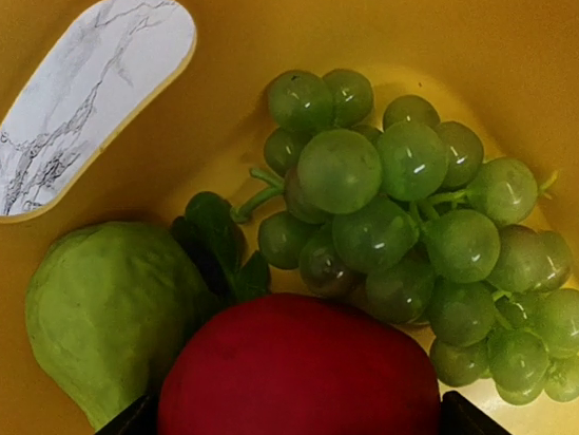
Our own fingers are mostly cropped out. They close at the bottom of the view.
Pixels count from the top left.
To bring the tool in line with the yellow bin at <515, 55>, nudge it right.
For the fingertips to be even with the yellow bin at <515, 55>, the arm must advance 7 mm.
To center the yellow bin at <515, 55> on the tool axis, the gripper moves 46 mm right and 96 mm up.
